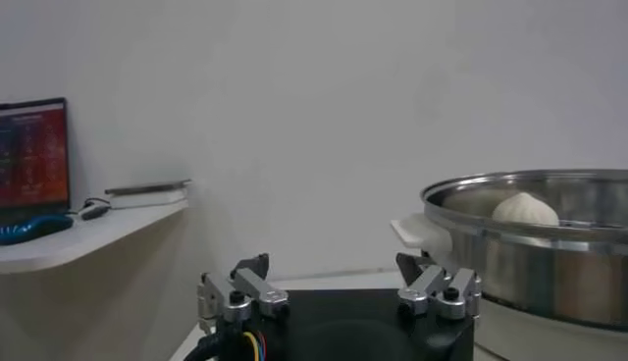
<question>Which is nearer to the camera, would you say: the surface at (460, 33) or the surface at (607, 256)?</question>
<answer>surface at (607, 256)</answer>
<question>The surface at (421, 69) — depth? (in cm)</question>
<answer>63.7</answer>
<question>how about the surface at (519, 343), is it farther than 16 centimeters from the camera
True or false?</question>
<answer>true</answer>
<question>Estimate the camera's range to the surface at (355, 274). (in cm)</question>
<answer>69.9</answer>
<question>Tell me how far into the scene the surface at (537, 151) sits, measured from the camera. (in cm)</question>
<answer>64.9</answer>
